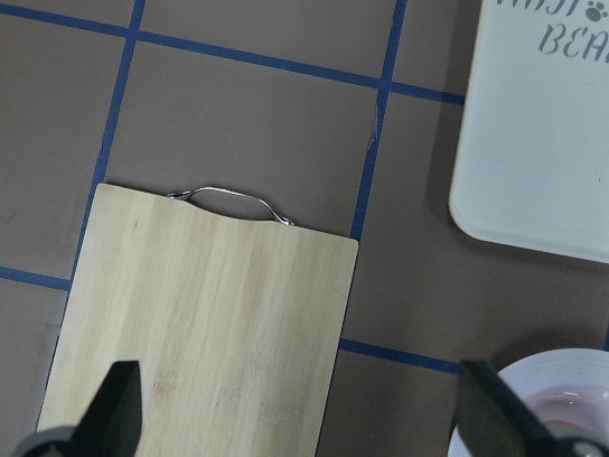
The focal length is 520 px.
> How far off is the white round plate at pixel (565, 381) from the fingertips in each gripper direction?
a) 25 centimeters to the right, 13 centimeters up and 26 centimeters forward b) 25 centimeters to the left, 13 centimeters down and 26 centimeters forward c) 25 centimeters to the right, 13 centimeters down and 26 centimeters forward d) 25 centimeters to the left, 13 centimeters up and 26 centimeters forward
c
